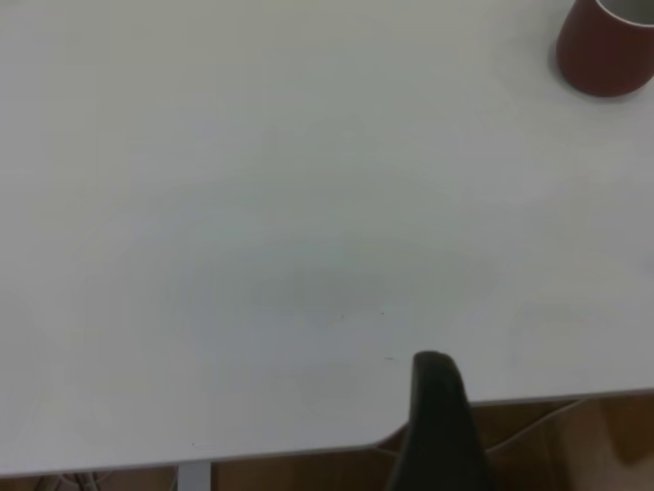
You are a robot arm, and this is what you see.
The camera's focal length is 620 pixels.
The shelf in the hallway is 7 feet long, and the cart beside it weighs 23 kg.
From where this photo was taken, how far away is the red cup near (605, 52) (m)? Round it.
0.49

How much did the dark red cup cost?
Can't tell from the photo

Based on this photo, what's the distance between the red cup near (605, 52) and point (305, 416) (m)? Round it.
0.36

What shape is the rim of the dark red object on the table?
Round

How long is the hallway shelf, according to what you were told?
The hallway shelf is 7 feet long.

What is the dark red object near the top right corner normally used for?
Holding drinks

